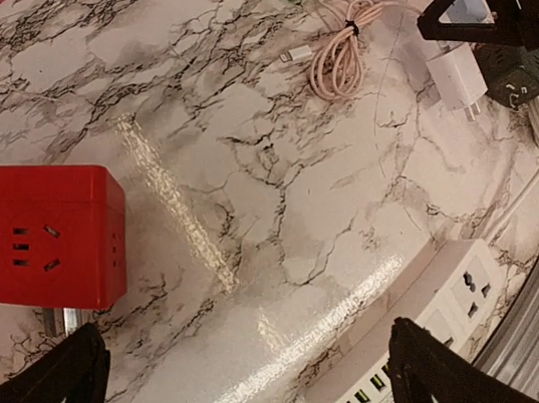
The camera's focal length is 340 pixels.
Cutting the photo along a vertical line between the long white power strip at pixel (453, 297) and the red cube socket, which half, right or left, would the long white power strip end up in? -> right
Which arrow key, right or left, moves a cursor on this image from the red cube socket toward the long white power strip? -> right
Suppose a sound pulse were emitted from the camera. Which would it hit sooner, the red cube socket or the long white power strip? -> the red cube socket
If a flash went off at the camera, which object would its light reach last, the red cube socket or the long white power strip? -> the long white power strip
